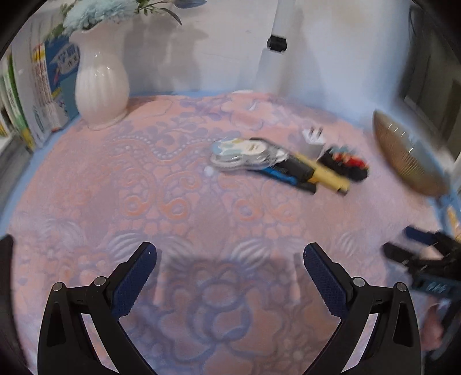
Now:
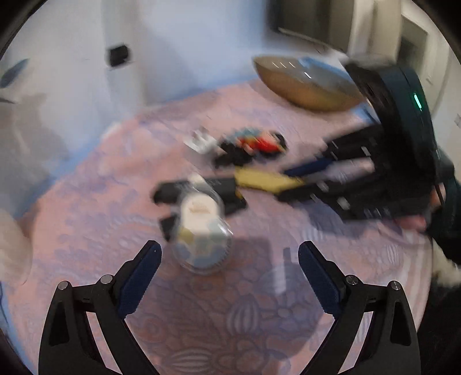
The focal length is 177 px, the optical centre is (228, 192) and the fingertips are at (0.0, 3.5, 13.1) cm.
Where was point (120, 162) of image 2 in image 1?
[241, 110]
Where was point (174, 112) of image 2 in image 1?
[297, 109]
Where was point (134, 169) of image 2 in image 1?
[248, 120]
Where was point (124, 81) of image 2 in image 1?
[272, 66]
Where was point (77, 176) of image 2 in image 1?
[200, 100]
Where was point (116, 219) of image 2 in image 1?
[215, 138]
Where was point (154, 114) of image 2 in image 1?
[282, 101]
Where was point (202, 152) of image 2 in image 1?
[309, 143]
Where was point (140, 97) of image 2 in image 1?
[278, 83]
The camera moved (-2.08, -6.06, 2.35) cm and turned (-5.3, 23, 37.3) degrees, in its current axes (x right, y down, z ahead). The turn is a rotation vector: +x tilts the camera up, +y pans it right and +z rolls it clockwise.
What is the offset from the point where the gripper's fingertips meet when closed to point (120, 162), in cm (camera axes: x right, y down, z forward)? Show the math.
Same point in image 1: (241, 110)
Lens distortion: large, but it has little effect on this depth
With the camera's turn undone = (241, 110) rotated by (5.3, -23, -37.3) degrees = (102, 114)
Disparity in y = 114 − 162 = -48 px
Pixels from centre = 114 − 192 = -78 px
Depth = (focal length × move down − pixels from centre × move ahead) / disparity = (177 × (-6.06) − (-78) × 2.35) / (-48) = (-1072.62 − (-183.3)) / (-48) = -889.32 / (-48) = 18.5 cm
Right of the camera ≈ -13.1 cm
Down from the camera ≈ -3.6 cm
From the fingertips = (right, down, depth) − fingertips = (-13.1, -3.6, 18.5) − (0.0, 3.5, 13.1) = (-13.1, -7.1, 5.4) cm
Would the fingertips close on that exact spot? no
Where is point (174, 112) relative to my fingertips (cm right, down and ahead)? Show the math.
Same point in image 1: (297, 109)
Lens distortion: too large to triangulate
Depth ≈ 23.7 cm
Right of the camera ≈ -8.1 cm
Down from the camera ≈ -11.9 cm
From the fingertips = (right, down, depth) − fingertips = (-8.1, -11.9, 23.7) − (0.0, 3.5, 13.1) = (-8.1, -15.4, 10.6) cm
Would the fingertips close on that exact spot? no
